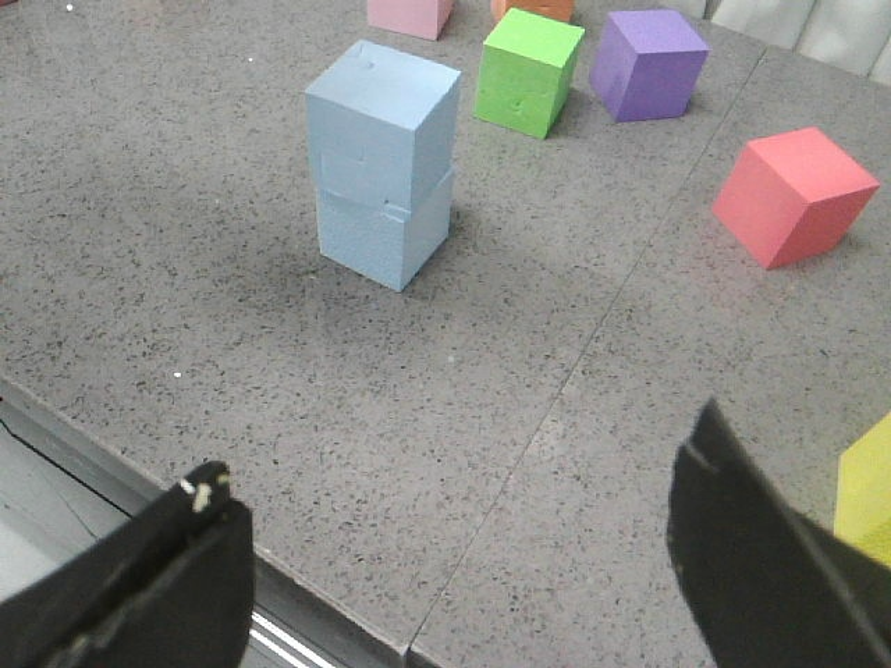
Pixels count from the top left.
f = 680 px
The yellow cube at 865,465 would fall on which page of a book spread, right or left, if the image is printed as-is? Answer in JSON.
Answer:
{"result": "right"}
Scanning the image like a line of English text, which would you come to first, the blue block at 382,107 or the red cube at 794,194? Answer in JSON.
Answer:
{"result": "the blue block"}
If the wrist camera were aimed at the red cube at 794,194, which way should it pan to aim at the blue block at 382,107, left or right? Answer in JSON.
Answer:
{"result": "left"}
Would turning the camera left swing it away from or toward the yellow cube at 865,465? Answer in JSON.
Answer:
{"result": "away from"}
